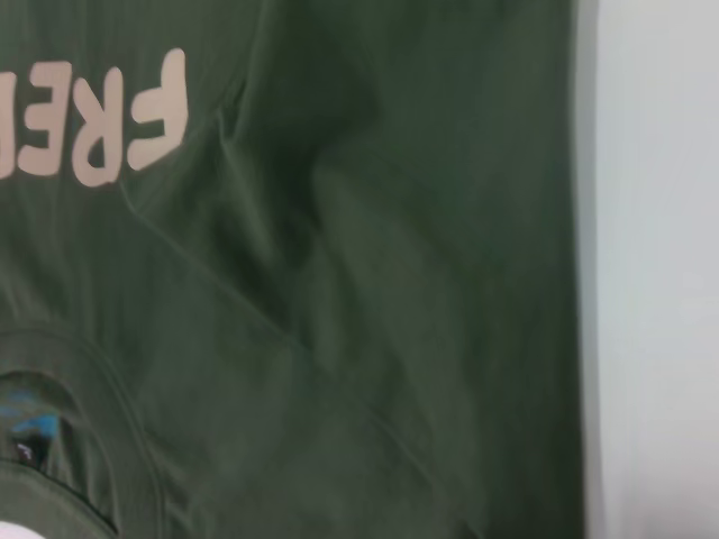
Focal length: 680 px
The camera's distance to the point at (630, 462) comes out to 7.5 inches.
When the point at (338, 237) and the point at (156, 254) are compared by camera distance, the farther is the point at (156, 254).
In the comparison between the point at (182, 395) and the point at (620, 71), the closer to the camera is the point at (620, 71).
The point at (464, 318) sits 8.4 inches from the camera.
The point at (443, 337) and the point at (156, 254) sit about 5.3 inches from each other.
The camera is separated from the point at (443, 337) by 8.5 inches.
